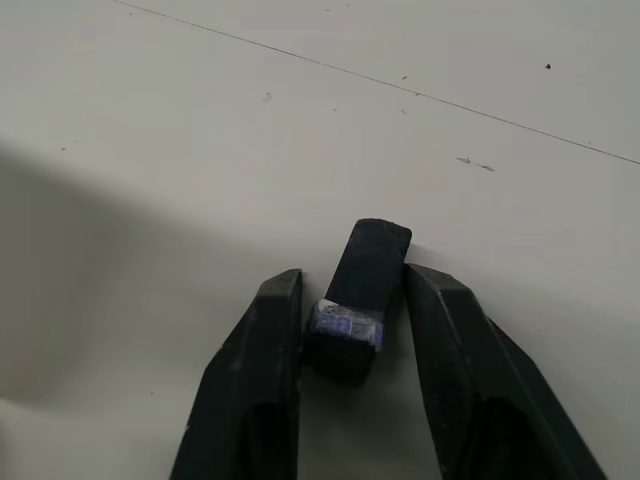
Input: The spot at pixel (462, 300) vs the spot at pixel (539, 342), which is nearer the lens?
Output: spot at pixel (462, 300)
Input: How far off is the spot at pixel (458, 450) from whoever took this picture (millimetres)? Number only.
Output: 66
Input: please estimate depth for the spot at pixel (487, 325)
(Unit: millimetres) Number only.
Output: 68
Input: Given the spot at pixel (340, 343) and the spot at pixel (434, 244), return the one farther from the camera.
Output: spot at pixel (434, 244)
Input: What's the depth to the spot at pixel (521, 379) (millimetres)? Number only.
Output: 63
